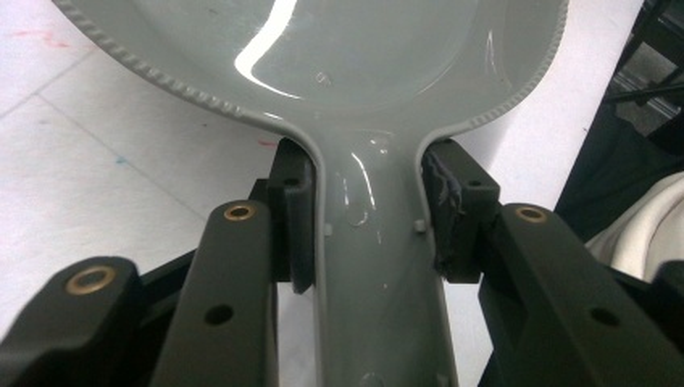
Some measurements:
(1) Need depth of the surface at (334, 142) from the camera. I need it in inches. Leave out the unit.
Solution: 3.6
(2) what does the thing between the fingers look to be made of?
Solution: It looks like smooth, glossy plastic.
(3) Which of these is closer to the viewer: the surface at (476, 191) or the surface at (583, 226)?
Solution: surface at (476, 191)
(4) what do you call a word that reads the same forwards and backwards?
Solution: It's called a palindrome.
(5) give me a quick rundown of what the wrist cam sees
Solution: A shiny grey scoop-like item with a wide top and a long channel-shaped lower part sits between two black gripper fingers. Under it is a white surface with a few faint coloured marks. There's dark clutter and something cream-coloured off to the right.
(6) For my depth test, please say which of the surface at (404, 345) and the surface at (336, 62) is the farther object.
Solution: surface at (336, 62)
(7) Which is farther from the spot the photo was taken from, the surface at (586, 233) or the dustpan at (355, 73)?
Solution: surface at (586, 233)
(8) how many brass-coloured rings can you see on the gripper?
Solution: Three brass-coloured rings are visible.
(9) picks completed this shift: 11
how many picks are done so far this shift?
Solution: 11 picks
